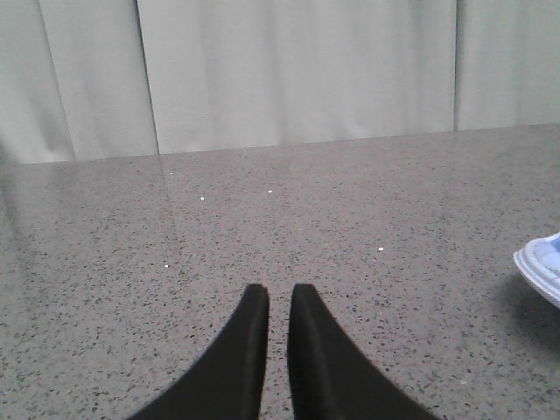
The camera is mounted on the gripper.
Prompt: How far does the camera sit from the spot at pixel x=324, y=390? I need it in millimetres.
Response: 69 mm.

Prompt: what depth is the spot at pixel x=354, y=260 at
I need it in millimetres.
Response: Estimated at 320 mm.

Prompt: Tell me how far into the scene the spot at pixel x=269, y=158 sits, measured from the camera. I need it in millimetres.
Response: I'd estimate 570 mm.

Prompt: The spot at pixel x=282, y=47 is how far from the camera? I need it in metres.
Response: Looks like 0.606 m.

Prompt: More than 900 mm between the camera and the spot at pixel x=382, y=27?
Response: nope

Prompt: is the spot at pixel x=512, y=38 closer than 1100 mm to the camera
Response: yep

